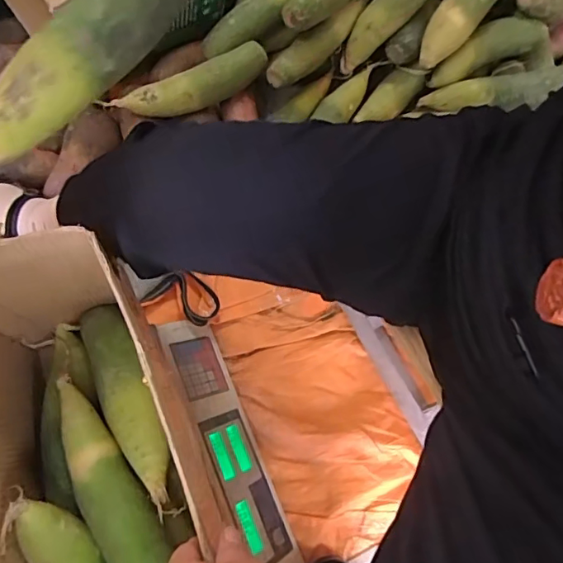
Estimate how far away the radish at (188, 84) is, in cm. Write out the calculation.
Edges: (117, 108), (263, 48)
Real size ≈ 23.1 cm
Size in pixels = √((263 - 117)² + (108 - 48)²) = 158 px
Focal length ≈ 500 px
Distance = focal length × real size / size in pixels = 500 × 23.1 / 158 = 73.1 cm
